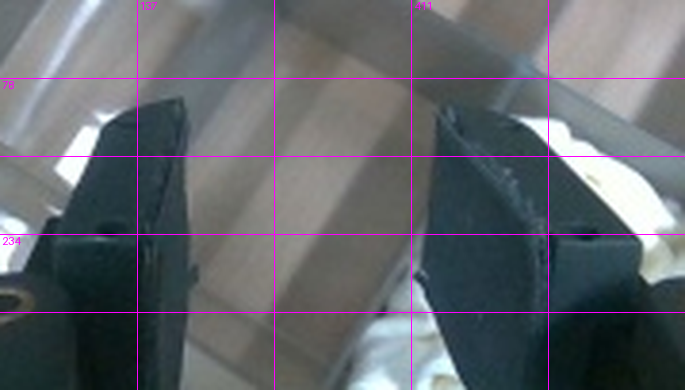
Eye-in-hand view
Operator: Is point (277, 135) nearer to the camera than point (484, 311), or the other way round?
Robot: point (484, 311)
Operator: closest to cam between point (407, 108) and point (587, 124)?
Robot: point (587, 124)
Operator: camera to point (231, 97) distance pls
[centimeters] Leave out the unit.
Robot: 21.3
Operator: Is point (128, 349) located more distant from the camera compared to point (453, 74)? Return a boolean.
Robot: false
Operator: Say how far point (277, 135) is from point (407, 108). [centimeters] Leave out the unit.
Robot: 3.3
